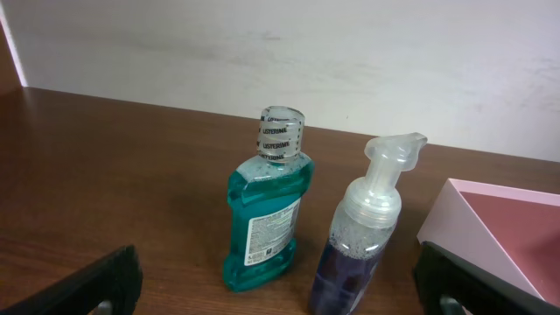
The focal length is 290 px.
<question>fingertips to the teal mouthwash bottle under 220mm? Reply YES or NO.</question>
<answer>YES.</answer>
